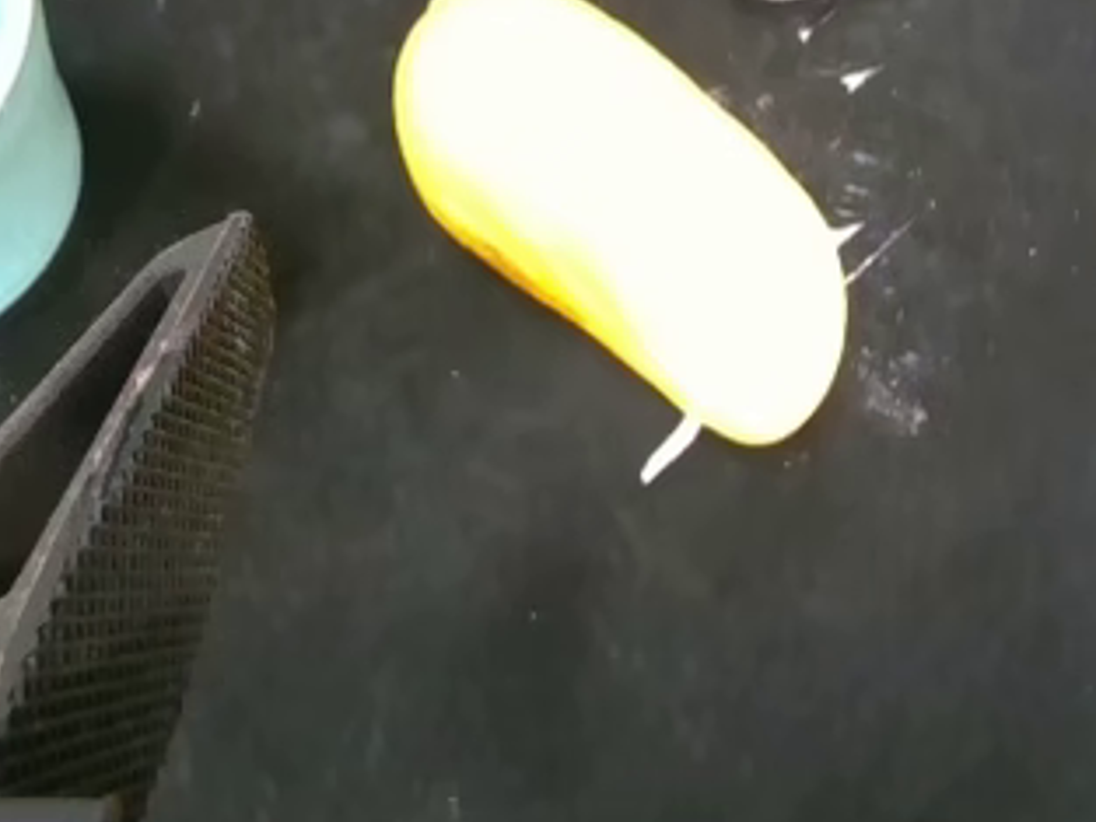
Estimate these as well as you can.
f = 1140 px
For a 4.9 inches opening, is the yellow mango at pixel (604, 187) narrow enough? Answer in JSON.
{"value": true}

Estimate the actual length of the yellow mango at pixel (604, 187). Use inches. Answer in JSON.
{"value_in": 4.5}

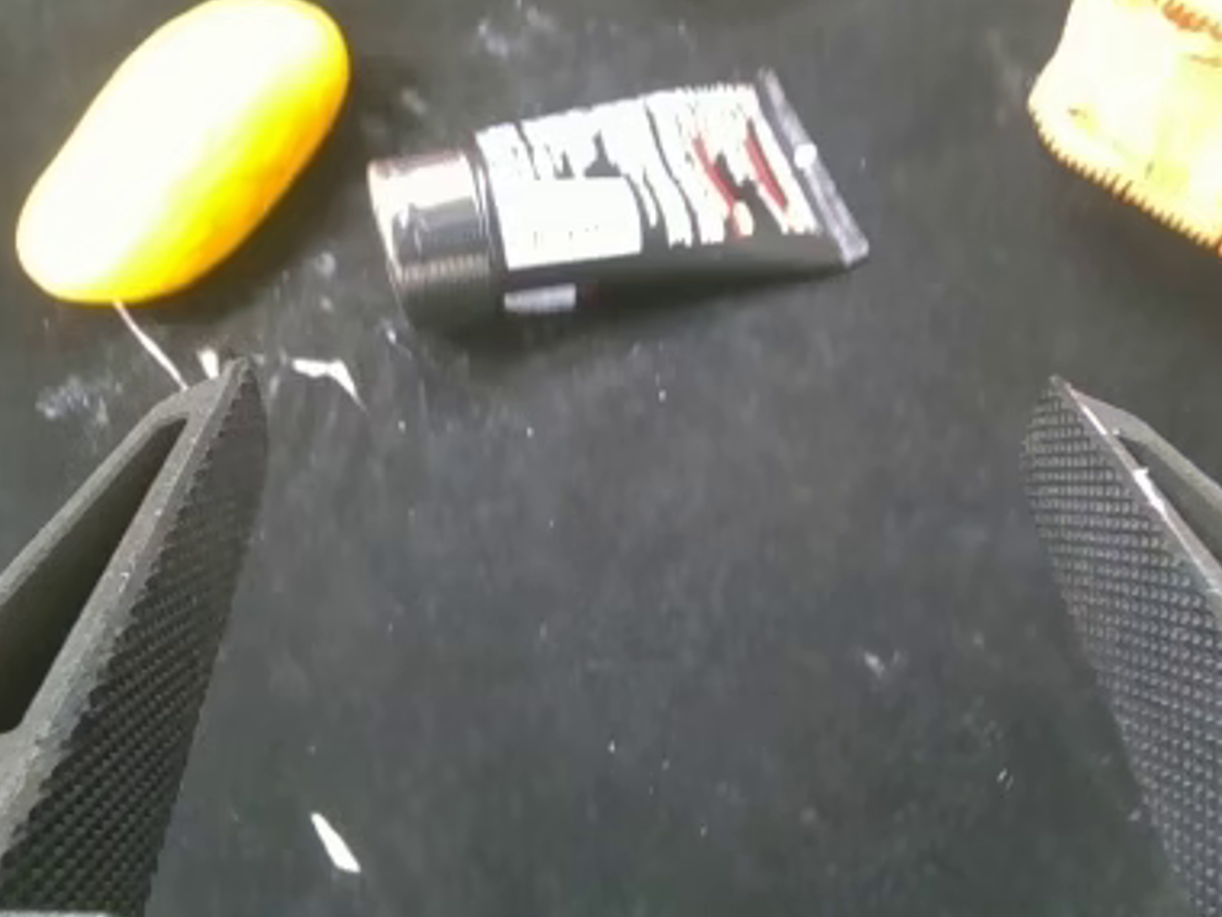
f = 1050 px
For a 5.5 inches opening, is the yellow lemon-like fruit at pixel (204, 127) narrow enough? Answer in JSON.
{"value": true}

Estimate the actual length of the yellow lemon-like fruit at pixel (204, 127). Use inches. Answer in JSON.
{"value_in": 4.6}

